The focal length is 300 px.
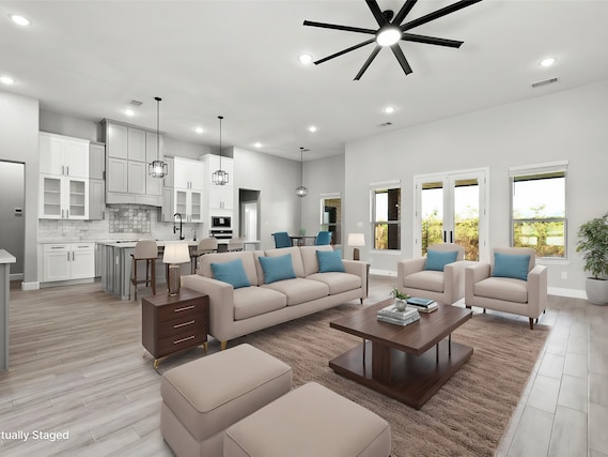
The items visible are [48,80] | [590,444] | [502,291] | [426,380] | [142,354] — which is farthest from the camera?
[48,80]

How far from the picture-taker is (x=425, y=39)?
117 inches

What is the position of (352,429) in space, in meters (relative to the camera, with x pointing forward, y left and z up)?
(1.15, -0.19, -0.77)

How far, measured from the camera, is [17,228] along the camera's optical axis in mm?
6042

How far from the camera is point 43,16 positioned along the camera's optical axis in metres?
3.35

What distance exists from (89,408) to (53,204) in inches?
216

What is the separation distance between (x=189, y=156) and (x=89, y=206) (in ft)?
8.98

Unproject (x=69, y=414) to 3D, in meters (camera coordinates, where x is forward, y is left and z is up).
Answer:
(1.97, 1.49, -1.19)

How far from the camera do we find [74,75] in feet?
15.3

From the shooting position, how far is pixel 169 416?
1617mm

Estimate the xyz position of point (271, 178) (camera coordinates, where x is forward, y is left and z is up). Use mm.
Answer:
(9536, 996, 1584)

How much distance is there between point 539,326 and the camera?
11.3ft

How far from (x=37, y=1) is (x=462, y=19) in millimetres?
4398

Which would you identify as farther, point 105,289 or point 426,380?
point 105,289

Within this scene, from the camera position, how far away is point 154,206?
7414 millimetres

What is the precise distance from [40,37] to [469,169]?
686 centimetres

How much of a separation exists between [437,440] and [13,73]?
6.83m

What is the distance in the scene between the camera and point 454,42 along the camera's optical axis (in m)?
2.94

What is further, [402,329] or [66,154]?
[66,154]

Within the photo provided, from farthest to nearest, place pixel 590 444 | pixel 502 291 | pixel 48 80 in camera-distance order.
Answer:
1. pixel 48 80
2. pixel 502 291
3. pixel 590 444

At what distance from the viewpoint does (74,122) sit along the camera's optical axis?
6.49 metres

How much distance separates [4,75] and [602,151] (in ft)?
30.2

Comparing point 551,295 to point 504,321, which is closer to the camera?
point 504,321
